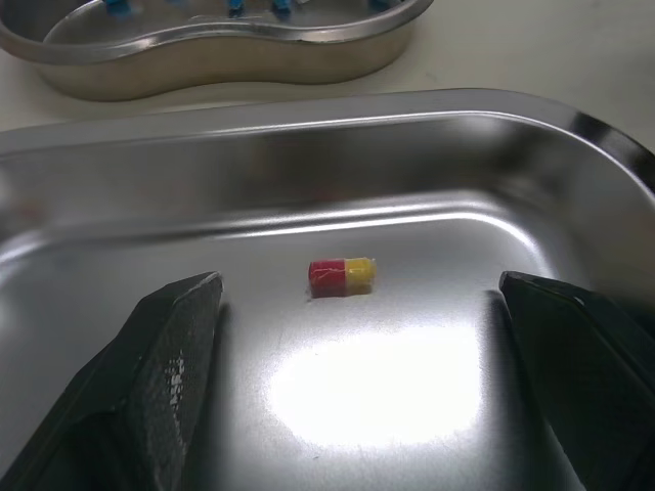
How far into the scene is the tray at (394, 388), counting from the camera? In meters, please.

Around 0.095 meters.

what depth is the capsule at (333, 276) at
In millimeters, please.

Around 105 millimeters.

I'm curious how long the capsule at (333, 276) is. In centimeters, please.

Around 1.7 centimeters.

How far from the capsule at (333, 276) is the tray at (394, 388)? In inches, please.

Around 1.2 inches.

